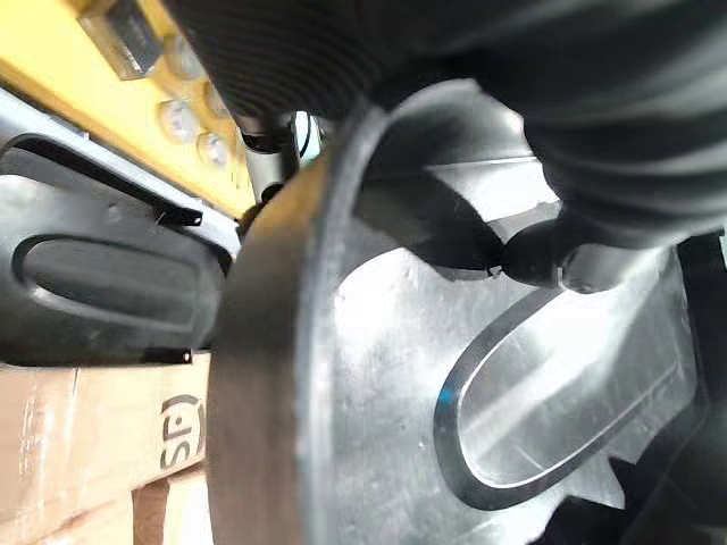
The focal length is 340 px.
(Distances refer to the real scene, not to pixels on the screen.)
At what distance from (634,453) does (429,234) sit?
12.2cm

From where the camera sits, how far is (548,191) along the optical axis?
0.370 feet

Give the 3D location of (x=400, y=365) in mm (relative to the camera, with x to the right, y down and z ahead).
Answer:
(7, 23, 94)

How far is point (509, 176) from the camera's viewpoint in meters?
0.104

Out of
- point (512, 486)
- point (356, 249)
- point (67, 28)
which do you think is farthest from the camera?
point (67, 28)

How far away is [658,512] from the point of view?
139 mm

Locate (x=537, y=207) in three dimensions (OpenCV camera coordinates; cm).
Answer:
(5.3, -2.4, 11.2)

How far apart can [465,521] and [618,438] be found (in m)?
0.079

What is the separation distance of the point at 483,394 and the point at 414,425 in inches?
1.16

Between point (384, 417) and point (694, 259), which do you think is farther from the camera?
point (694, 259)

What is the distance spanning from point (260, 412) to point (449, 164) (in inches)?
3.05

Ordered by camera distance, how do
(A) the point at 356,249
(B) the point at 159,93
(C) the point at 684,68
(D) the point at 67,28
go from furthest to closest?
(B) the point at 159,93 → (D) the point at 67,28 → (A) the point at 356,249 → (C) the point at 684,68

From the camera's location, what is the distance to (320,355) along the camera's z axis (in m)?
0.041

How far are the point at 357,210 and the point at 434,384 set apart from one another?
0.056 metres

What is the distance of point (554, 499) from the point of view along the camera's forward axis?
127mm

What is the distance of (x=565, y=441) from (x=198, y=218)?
53.7cm

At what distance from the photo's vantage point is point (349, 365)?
0.285ft

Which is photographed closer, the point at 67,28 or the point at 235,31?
the point at 235,31

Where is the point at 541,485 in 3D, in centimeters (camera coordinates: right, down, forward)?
(6.0, 7.4, 12.5)

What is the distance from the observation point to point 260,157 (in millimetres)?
110

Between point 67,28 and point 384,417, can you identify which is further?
point 67,28

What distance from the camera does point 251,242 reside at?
60 mm

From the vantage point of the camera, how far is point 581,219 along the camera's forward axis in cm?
6.9
